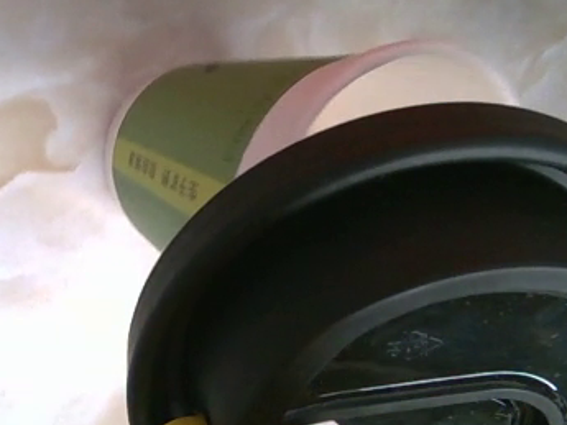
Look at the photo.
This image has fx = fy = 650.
how far is pixel column 32, row 30 from pixel column 0, row 335 in real life
Report lengths in inches.
I get 3.9 inches.
depth of pixel column 562, row 314
Report lengths in inches.
About 3.4 inches.
From the camera's point of view, which is nearer: pixel column 46, row 163 or pixel column 538, row 178?
Looks like pixel column 538, row 178.
Let me check the distance from pixel column 515, row 163 to pixel column 46, row 163. Report lengths in inches.
The distance is about 6.3 inches.
How far away does pixel column 515, row 163 sit from the point where this was shot, in inches?
Around 3.3 inches.
What is the distance between the camera and pixel column 58, row 304, in inches?
Roughly 8.6 inches.
